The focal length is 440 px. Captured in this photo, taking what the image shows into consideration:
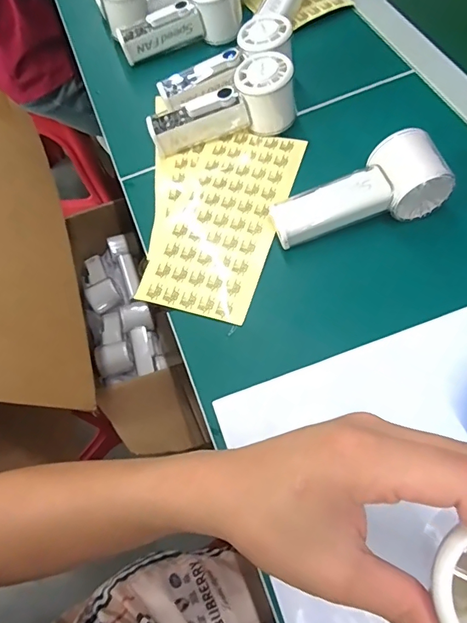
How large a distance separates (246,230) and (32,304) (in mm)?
223

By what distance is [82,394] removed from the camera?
44.0 centimetres

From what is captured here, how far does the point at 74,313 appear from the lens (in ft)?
1.542

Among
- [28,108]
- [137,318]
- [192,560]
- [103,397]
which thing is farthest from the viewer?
[28,108]

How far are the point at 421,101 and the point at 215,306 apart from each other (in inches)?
12.90

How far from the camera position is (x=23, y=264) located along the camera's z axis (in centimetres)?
44.6

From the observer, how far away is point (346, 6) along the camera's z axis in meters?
0.562

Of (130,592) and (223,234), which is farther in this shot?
(130,592)

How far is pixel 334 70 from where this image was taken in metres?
0.533

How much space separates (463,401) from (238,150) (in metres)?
0.322

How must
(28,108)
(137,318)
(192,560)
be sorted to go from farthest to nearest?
(28,108), (137,318), (192,560)

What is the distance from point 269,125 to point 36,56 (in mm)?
680

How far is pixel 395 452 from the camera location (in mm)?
160

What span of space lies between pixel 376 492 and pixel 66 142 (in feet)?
4.004

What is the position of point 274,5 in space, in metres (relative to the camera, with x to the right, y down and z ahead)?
(0.051, -0.373, 0.537)

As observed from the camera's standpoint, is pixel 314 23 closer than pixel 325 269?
No

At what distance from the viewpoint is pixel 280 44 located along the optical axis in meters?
0.453

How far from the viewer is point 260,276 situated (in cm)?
39.3

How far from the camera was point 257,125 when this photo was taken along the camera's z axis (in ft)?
1.528

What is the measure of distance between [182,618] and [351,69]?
0.641 metres

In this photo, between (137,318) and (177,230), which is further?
(137,318)

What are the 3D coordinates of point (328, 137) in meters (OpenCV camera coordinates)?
(0.101, -0.184, 0.465)

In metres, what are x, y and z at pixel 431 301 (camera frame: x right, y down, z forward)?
(0.164, -0.008, 0.364)
